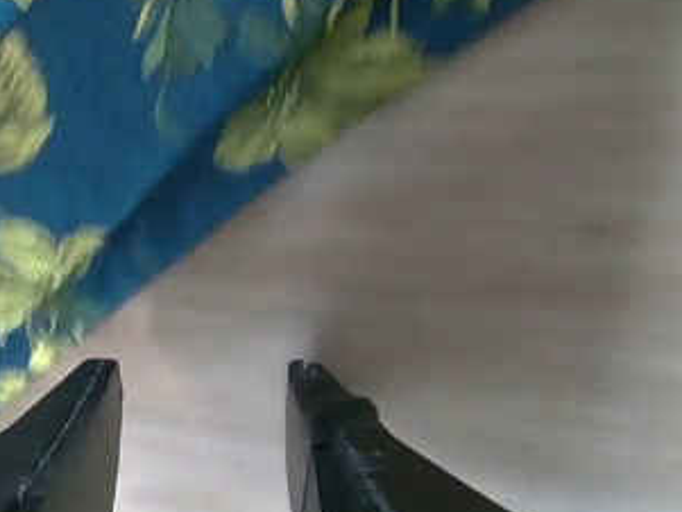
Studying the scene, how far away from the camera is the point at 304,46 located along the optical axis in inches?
5.05

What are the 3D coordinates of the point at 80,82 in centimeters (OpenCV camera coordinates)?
(-4.2, -2.8, 14.1)

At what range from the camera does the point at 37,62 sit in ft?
0.468

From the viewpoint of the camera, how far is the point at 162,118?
13.8 centimetres

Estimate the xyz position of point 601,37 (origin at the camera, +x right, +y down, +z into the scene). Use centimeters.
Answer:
(3.2, -2.7, 11.5)

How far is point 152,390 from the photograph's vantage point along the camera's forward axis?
0.558 ft

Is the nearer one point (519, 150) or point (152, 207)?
point (519, 150)

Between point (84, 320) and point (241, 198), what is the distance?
4.3cm

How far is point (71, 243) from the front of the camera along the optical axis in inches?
6.01

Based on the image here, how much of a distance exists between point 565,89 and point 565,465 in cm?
5.8

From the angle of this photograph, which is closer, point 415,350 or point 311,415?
point 311,415

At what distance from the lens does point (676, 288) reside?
124 millimetres

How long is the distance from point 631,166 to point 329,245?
46 millimetres

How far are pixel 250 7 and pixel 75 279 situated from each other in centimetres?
6.2

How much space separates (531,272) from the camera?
131 millimetres

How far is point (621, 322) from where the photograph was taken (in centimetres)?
12.9

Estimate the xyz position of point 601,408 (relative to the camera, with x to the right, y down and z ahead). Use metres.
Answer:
(0.038, 0.022, 0.136)

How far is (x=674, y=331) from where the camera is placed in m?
0.127

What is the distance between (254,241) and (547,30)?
0.056 m

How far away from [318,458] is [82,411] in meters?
0.031
